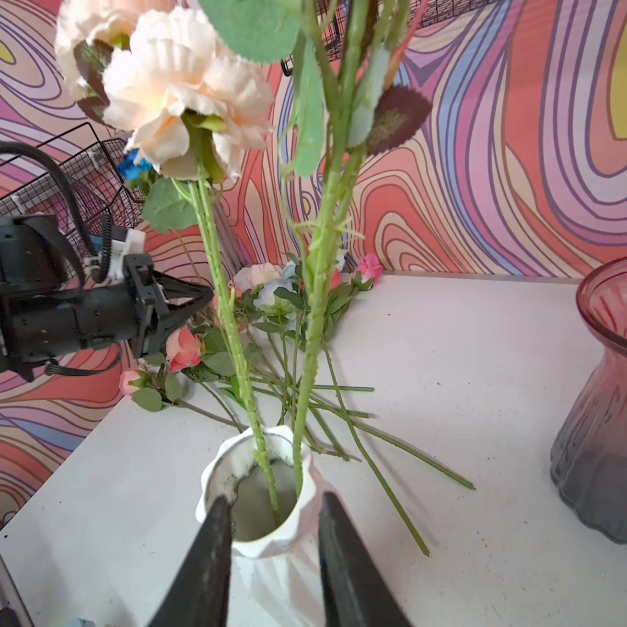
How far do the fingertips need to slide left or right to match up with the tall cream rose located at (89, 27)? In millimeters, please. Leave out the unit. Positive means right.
-82

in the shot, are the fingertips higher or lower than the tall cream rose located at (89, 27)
Lower

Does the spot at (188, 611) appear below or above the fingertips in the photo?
Below

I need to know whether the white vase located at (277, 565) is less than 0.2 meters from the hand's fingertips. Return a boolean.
True

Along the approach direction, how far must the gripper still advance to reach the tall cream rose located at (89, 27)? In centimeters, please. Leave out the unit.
14.3

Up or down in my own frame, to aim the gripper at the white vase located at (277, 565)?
down

